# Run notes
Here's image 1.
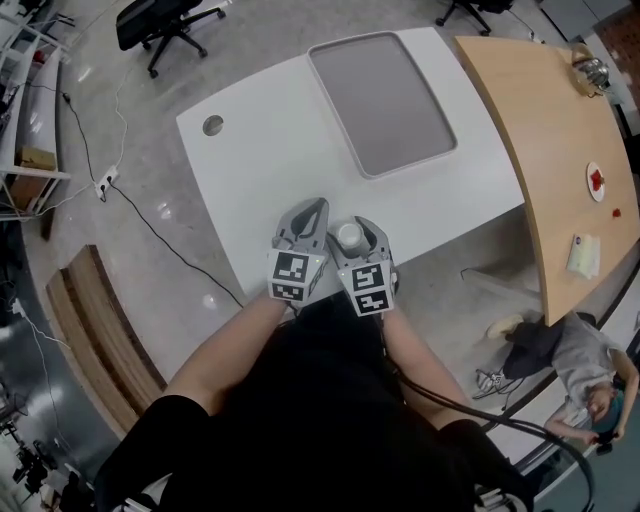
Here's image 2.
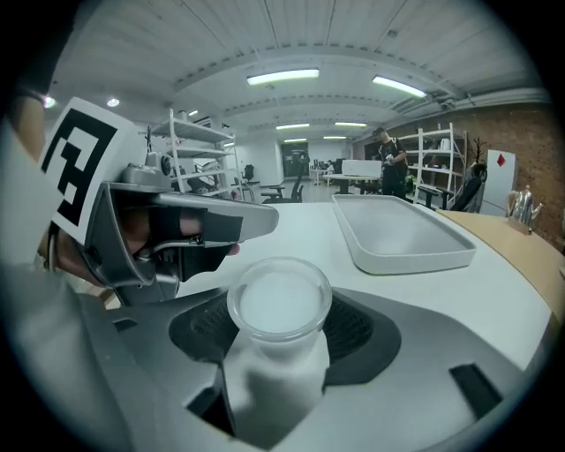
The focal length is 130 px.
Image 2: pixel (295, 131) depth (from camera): 5.16 m
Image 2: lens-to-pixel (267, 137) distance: 5.25 m
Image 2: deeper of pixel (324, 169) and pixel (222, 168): Pixel (324, 169)
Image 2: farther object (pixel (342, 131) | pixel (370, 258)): Pixel (342, 131)
